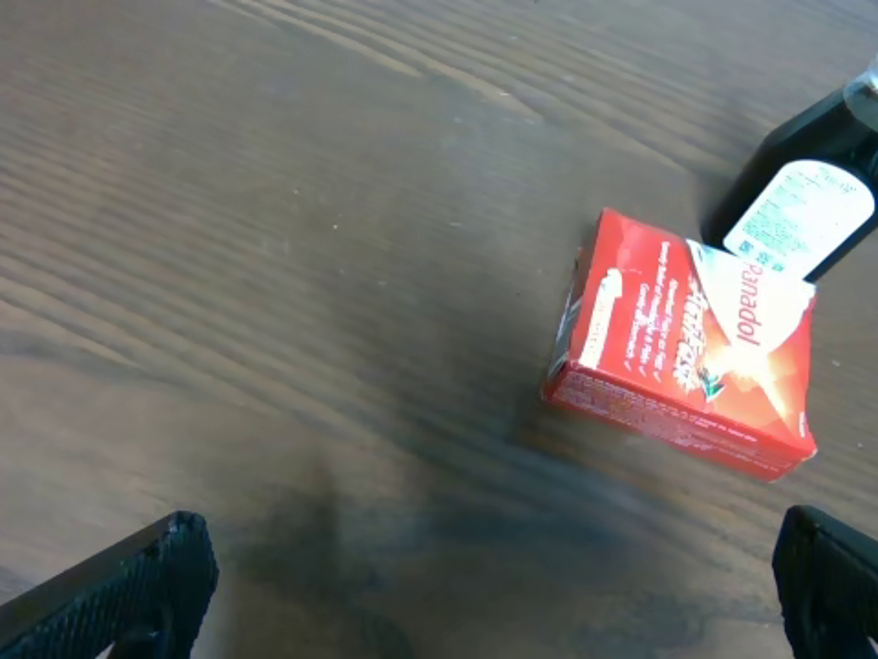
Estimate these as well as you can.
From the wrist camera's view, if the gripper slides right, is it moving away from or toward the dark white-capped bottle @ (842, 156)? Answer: toward
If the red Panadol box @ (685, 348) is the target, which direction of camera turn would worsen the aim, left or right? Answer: left
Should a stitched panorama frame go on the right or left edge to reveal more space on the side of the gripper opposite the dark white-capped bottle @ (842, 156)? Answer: left
